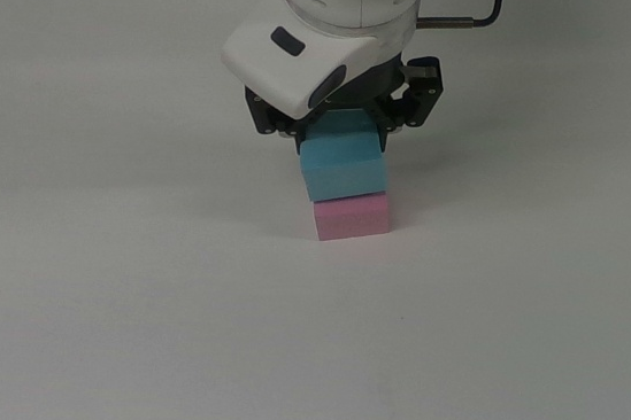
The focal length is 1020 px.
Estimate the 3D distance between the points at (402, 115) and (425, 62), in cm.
5.2
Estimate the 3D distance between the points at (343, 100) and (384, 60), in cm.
5.8
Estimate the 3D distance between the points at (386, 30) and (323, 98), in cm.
5.6
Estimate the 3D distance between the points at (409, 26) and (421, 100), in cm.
12.2
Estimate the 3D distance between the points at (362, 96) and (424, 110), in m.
0.09
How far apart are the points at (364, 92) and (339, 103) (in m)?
0.02
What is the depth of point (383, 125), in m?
0.77
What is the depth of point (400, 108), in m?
0.77
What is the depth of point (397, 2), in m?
0.59
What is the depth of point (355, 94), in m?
0.67
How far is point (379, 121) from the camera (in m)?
0.75
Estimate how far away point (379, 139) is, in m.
0.79
